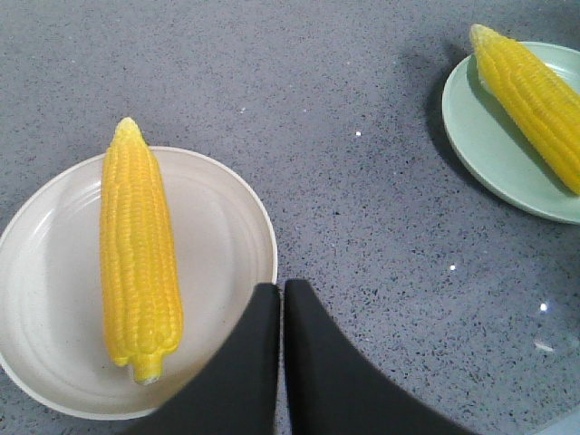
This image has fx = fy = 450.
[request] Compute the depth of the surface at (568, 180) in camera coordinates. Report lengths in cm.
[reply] 35.6
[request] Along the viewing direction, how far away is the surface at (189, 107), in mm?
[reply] 418
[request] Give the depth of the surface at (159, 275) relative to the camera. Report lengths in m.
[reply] 0.285
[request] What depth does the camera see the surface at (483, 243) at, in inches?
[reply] 13.8
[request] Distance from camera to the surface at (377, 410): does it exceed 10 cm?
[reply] No
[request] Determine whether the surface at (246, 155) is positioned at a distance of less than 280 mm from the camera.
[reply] No
